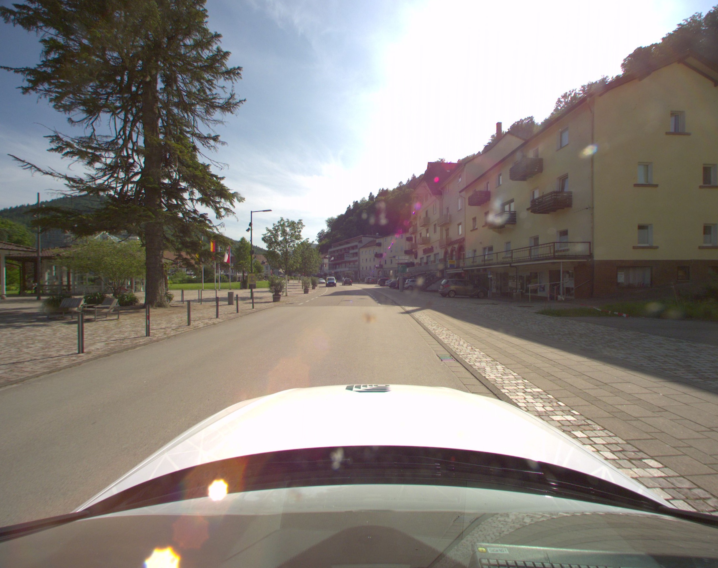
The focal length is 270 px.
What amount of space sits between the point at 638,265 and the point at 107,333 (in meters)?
25.8

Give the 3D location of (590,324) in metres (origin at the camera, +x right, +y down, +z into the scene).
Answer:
(6.96, 1.28, 8.26)

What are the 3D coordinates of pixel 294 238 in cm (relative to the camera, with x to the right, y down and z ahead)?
(-685, -430, 2645)

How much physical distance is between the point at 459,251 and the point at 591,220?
19.0 metres

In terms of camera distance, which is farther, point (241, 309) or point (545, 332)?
point (241, 309)

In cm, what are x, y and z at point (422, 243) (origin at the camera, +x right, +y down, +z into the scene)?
(1030, -685, 4765)

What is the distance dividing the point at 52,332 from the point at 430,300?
18194 millimetres

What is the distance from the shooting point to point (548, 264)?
62.7ft

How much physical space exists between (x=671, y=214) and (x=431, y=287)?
20.1 m

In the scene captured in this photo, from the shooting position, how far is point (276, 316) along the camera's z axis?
11651 millimetres

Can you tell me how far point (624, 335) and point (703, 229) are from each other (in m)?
18.3

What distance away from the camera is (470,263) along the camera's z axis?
88.4 feet

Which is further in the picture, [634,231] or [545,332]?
[634,231]

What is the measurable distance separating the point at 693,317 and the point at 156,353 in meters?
17.1

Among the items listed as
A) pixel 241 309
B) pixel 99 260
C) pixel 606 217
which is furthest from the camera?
pixel 99 260

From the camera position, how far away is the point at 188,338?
7.56 m

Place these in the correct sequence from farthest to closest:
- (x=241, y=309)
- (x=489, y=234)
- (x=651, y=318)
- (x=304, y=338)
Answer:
1. (x=489, y=234)
2. (x=241, y=309)
3. (x=651, y=318)
4. (x=304, y=338)

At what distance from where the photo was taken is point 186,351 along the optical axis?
604 centimetres

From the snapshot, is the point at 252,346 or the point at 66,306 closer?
the point at 252,346

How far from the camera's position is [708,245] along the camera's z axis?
16.7 meters

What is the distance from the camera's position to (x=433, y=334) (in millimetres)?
7919

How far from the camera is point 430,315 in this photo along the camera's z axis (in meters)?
11.7

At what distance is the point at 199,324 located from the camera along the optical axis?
970 centimetres
